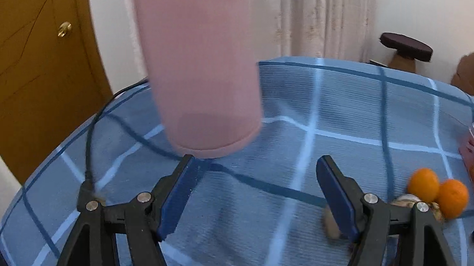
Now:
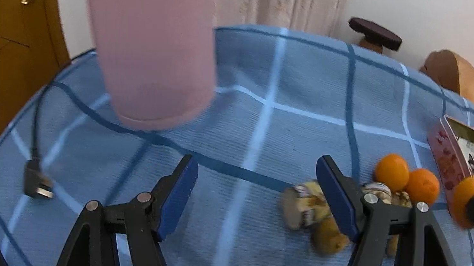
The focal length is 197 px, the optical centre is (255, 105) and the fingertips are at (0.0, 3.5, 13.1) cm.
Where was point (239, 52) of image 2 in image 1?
[281, 85]
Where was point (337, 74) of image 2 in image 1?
[371, 97]
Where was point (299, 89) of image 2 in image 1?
[337, 115]
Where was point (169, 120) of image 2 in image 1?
[223, 148]
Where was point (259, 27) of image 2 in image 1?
[297, 59]
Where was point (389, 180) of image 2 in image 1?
[419, 192]
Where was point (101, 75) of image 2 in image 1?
[154, 107]
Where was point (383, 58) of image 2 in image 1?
[412, 76]
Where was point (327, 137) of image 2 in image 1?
[365, 157]
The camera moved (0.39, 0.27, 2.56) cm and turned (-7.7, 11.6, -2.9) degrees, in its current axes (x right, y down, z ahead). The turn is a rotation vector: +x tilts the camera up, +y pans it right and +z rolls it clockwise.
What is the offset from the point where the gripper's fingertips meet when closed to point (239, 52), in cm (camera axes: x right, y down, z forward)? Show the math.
Match in image 1: (281, 85)
Lens distortion: small
Without the rotation = (281, 85) rotated by (7.7, -11.6, 2.9) degrees = (243, 58)
Disparity in y = 58 - 52 = 6 px, too small to triangulate
Depth: about 26.3 cm
Right of the camera: about -2.2 cm
Down from the camera: about -7.3 cm
From the fingertips = (right, down, depth) - fingertips = (-2.2, -7.3, 26.3) - (0.0, 3.5, 13.1) = (-2.2, -10.8, 13.2) cm
If I closed now, would that point be between the fingertips? no
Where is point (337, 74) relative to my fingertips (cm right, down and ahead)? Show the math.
Match in image 1: (371, 97)
Lens distortion: too large to triangulate
Depth: about 24.8 cm
Right of the camera: about 11.1 cm
Down from the camera: about -4.3 cm
From the fingertips = (right, down, depth) - fingertips = (11.1, -4.3, 24.8) - (0.0, 3.5, 13.1) = (11.1, -7.8, 11.7) cm
If I closed now, would that point be between the fingertips? no
